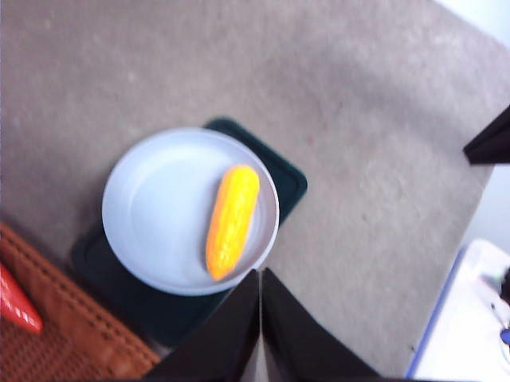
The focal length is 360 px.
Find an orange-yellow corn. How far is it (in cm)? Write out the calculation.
Pixel: (231, 220)
Edge pixels: (215, 279), (246, 165)
Span in pixels = sqrt((246 - 215)**2 + (279 - 165)**2) = 118 px
Physical span ~ 14.5 cm
Distance = focal length * physical span / span in pixels = 360 * 14.5 / 118 = 44.2 cm
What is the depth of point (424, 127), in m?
0.592
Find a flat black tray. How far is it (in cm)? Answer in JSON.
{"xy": [286, 179], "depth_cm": 49.8}
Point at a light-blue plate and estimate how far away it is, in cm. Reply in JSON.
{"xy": [152, 215], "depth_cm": 44.2}
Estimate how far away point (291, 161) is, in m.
0.517
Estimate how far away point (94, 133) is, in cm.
48.1
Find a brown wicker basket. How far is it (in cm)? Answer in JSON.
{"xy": [72, 334], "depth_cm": 35.4}
